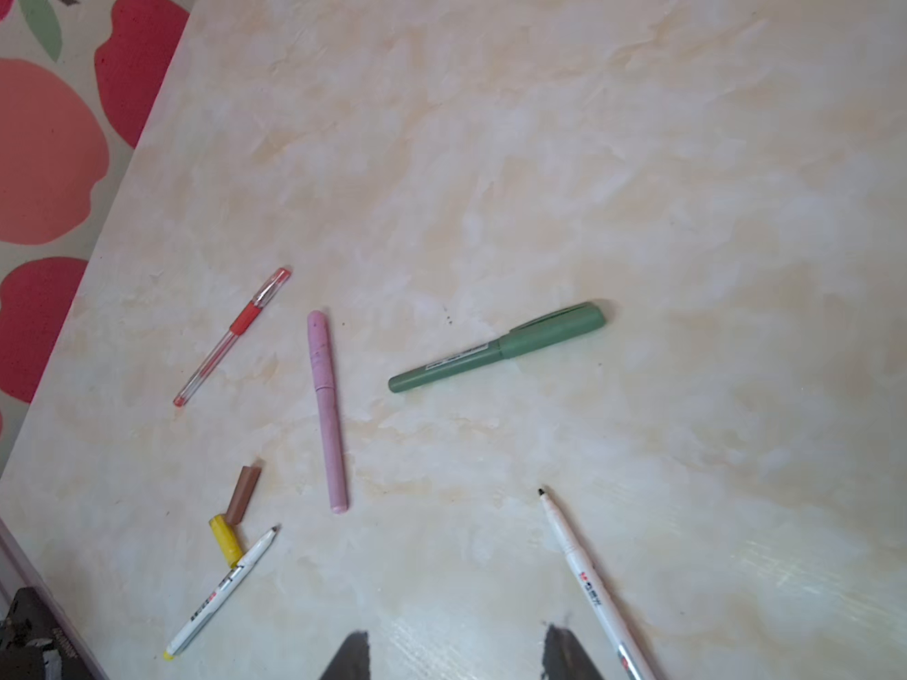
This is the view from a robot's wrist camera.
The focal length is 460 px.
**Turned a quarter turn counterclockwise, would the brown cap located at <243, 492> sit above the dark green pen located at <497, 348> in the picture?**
No

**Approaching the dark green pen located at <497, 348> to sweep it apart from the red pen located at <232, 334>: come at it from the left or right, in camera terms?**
Left

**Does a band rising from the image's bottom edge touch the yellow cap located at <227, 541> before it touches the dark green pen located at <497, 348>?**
Yes

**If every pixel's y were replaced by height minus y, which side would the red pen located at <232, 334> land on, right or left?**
Left

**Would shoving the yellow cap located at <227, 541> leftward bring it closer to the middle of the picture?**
No

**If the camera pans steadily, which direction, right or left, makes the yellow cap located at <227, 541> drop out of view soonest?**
Right

